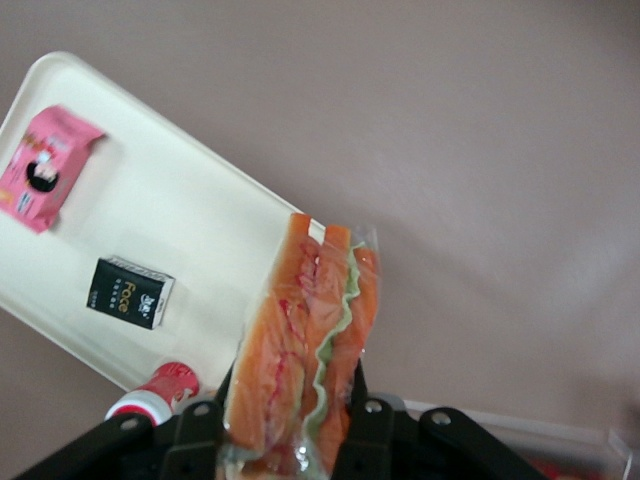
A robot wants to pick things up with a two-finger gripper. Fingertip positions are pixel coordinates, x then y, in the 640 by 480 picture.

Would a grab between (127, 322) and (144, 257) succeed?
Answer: Yes

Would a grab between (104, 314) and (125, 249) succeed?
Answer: Yes

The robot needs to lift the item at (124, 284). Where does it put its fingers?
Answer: [[158, 334], [175, 266]]

